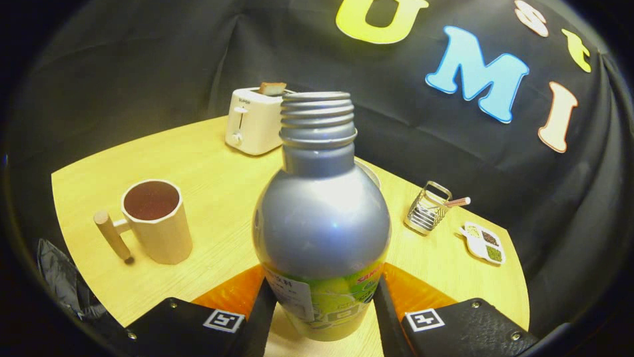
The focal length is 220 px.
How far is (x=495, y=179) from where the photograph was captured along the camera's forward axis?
1.806 ft

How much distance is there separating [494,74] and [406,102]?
0.344 metres

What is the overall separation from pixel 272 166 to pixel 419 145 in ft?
1.540

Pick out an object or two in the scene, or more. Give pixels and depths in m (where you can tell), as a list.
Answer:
- round wooden tabletop (213, 175): 0.446 m
- small white divided dish (483, 243): 0.397 m
- white toaster (253, 121): 0.495 m
- silver metal bottle (321, 221): 0.075 m
- wooden peg handle (113, 236)
- small wire rack (427, 207)

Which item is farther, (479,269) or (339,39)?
(339,39)

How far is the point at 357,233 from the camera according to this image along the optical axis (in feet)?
0.253

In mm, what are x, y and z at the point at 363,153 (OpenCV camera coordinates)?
(163, -103, 756)

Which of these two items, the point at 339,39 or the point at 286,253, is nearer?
the point at 286,253

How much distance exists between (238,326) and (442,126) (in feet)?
2.390

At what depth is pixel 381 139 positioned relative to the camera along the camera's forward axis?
708 mm

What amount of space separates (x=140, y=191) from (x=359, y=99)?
2.271 feet

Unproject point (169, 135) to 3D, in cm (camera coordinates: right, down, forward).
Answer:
(-47.4, -15.7, 57.0)

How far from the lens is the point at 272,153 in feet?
1.970

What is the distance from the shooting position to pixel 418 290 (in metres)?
0.094

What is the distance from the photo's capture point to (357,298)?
9.4 cm

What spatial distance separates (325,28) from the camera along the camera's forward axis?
637 millimetres

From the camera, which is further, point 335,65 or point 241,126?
point 335,65

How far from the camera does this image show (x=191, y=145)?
538 millimetres
